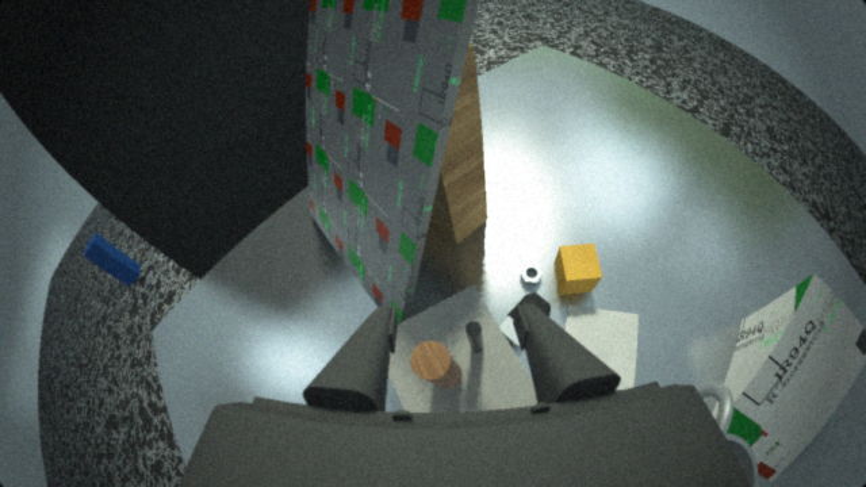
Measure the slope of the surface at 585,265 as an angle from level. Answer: 0 deg
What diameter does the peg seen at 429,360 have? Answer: 1.8 centimetres
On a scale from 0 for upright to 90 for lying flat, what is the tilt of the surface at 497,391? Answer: 90 deg
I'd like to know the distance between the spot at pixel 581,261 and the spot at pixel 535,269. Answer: 4.1 centimetres
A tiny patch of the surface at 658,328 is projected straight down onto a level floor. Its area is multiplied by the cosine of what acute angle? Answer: 0 deg
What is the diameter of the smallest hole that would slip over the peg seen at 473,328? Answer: 0.8 centimetres
